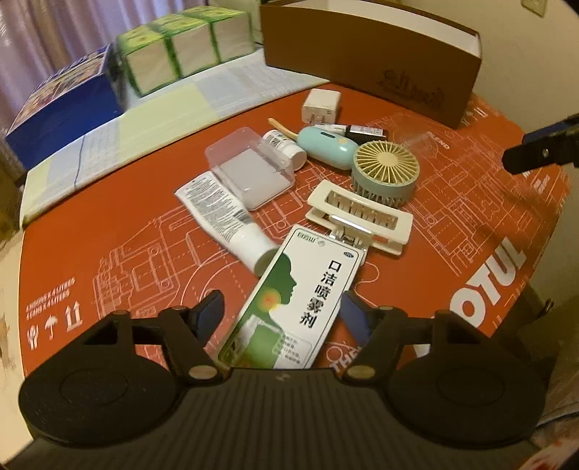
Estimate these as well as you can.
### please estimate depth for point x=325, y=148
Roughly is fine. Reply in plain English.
Point x=325, y=148 sits about 10 in away.

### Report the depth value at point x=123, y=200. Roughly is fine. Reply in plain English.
It's roughly 11 in from the lens.

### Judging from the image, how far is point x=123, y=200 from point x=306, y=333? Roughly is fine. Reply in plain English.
10 in or so.

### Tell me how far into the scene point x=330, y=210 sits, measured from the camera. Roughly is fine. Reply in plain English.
It's about 8 in away.

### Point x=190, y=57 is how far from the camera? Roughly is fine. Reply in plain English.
Around 15 in.

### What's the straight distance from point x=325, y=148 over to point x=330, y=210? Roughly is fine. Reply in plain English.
The distance is about 3 in.

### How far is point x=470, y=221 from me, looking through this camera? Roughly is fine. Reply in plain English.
Its depth is about 9 in.

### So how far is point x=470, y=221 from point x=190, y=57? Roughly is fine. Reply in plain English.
20 in or so.

